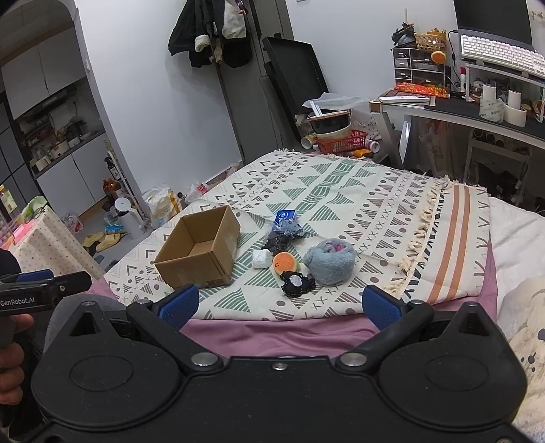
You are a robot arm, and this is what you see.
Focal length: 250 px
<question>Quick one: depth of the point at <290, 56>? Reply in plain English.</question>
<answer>Estimated at 1024 millimetres.</answer>
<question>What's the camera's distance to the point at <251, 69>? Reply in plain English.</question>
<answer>1492 millimetres or so.</answer>
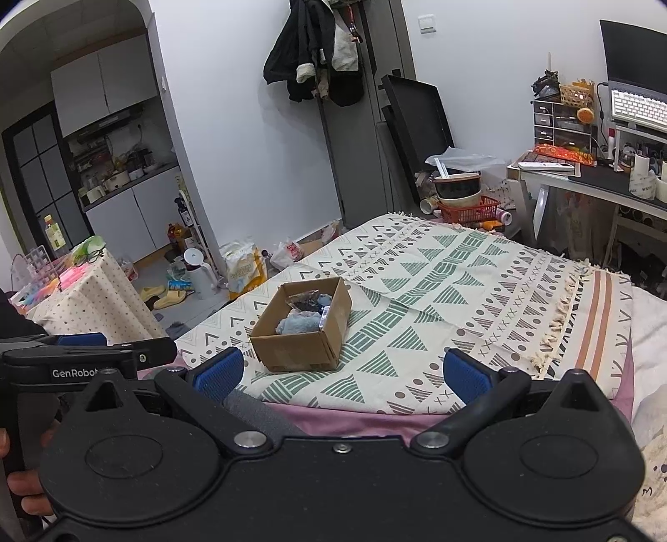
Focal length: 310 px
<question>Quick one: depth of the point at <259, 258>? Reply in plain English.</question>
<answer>Estimated at 1686 millimetres.</answer>
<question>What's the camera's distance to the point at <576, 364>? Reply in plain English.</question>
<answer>419 millimetres or so.</answer>
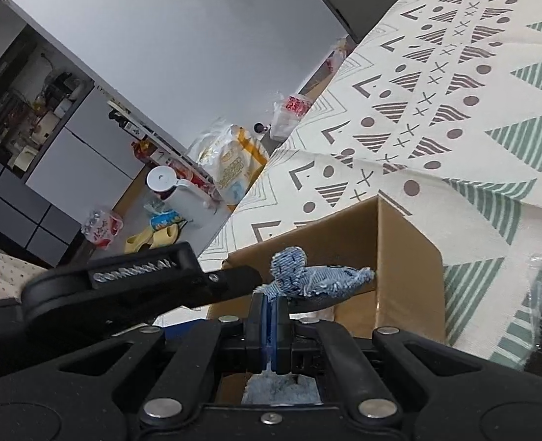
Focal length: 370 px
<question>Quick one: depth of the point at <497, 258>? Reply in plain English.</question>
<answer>Estimated at 225 millimetres.</answer>
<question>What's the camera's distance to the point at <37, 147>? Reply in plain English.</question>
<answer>2102 millimetres or so.</answer>
